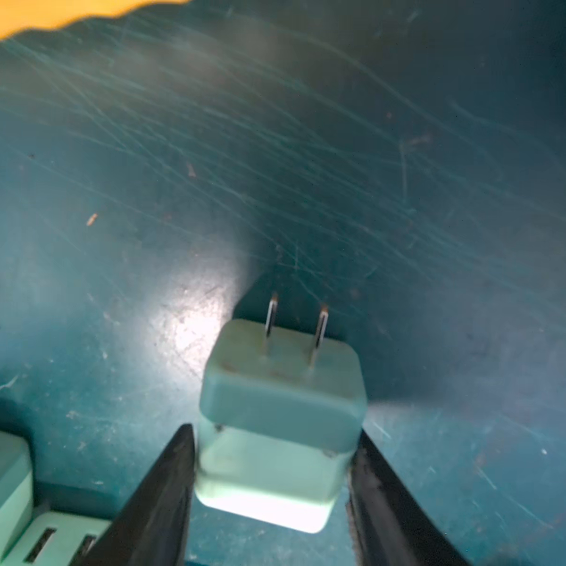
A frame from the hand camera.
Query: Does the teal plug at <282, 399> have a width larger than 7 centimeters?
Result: no
